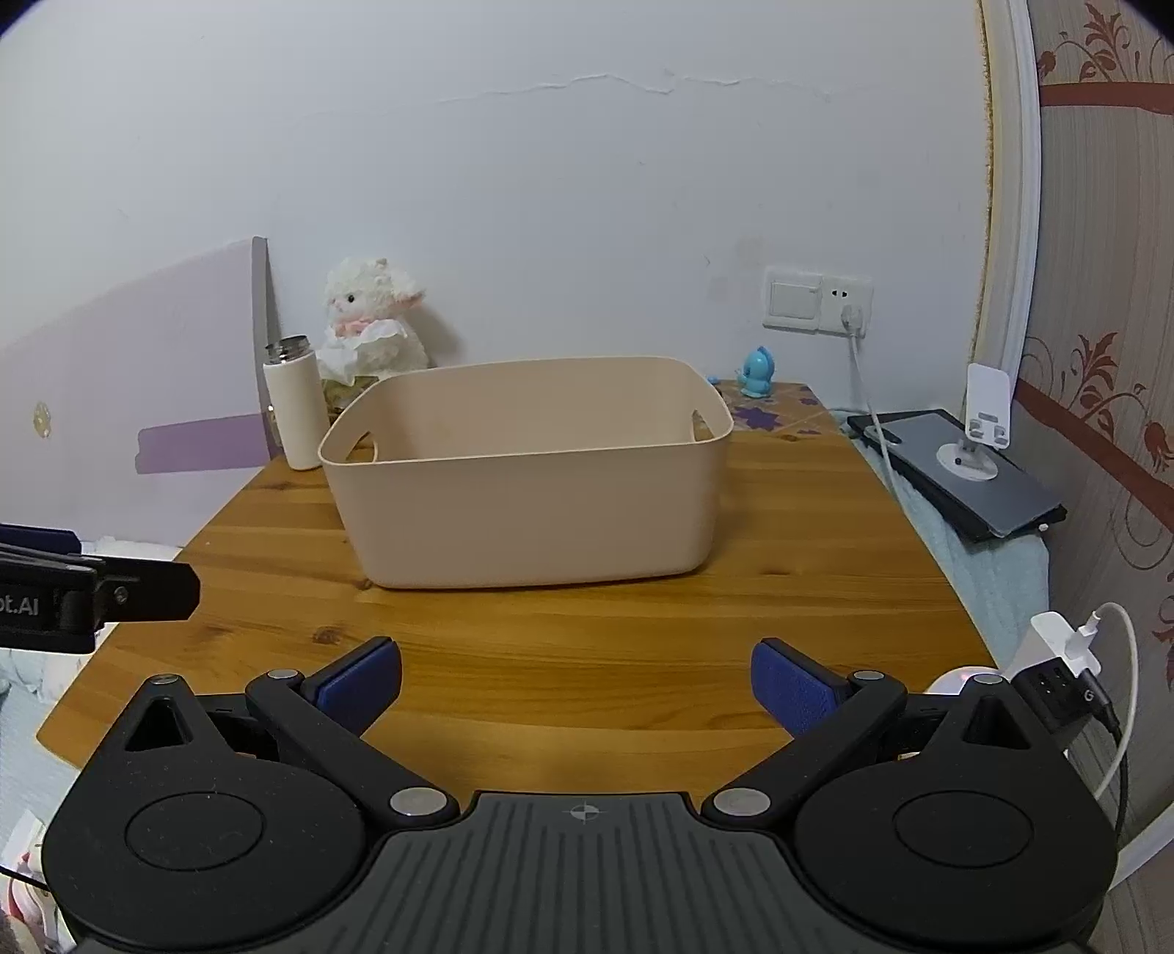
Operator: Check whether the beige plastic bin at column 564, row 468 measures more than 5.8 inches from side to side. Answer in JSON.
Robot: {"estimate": true}
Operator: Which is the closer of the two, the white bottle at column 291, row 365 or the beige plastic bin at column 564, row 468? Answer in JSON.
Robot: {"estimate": "beige plastic bin"}
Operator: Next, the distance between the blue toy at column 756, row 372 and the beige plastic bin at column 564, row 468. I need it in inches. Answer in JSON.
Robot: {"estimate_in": 19.2}
